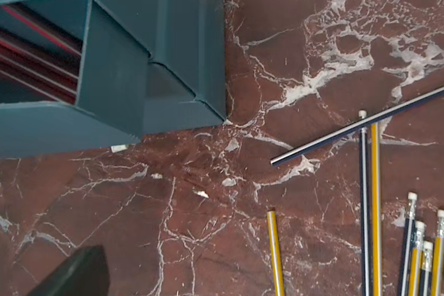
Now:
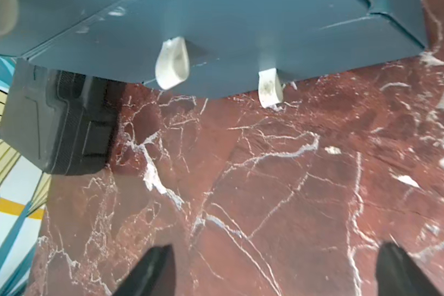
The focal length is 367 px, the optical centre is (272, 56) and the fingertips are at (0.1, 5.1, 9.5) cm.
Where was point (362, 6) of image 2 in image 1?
[191, 96]
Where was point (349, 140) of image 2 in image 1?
[169, 169]
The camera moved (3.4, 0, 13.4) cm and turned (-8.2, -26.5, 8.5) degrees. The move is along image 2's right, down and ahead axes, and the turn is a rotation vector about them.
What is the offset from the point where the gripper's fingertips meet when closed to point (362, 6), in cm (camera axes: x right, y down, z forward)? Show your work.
Match in image 1: (191, 96)
Lens distortion: small, but non-square pixels can throw off triangulation
Depth by eye ≈ 15.4 cm
Right of the camera ≈ 3.8 cm
Down from the camera ≈ -1.9 cm
Offset = (right, down, depth) − fingertips = (3.8, -1.9, 15.4) − (0.1, 5.1, 9.5) = (3.7, -7.0, 5.9) cm
Between the fingers? no
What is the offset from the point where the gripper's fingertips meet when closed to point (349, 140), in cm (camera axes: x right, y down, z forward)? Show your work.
Match in image 1: (169, 169)
Lens distortion: small, but non-square pixels can throw off triangulation
Depth by eye ≈ 23.8 cm
Right of the camera ≈ 5.0 cm
Down from the camera ≈ 5.1 cm
Offset = (right, down, depth) − fingertips = (5.0, 5.1, 23.8) − (0.1, 5.1, 9.5) = (4.9, 0.0, 14.3) cm
Between the fingers? no
